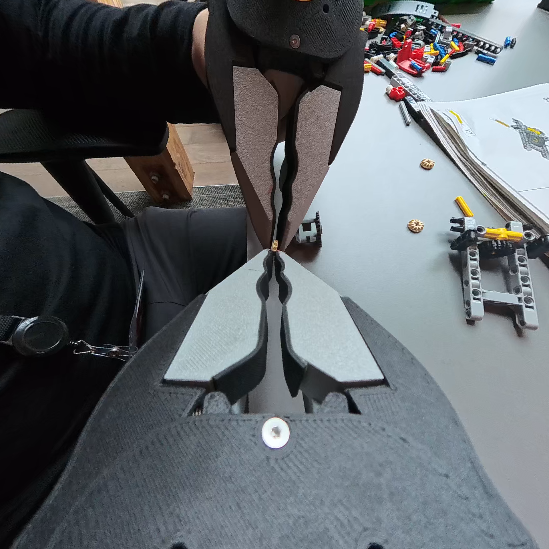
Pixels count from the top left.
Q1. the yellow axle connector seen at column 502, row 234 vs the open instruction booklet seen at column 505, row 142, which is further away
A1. open instruction booklet

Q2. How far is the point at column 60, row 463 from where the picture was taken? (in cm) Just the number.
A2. 20.6

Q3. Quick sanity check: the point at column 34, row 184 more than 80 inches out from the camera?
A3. No

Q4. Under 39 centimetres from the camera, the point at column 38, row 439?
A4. Yes

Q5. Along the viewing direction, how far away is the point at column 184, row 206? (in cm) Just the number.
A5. 110.6

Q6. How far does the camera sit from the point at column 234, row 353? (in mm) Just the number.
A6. 72

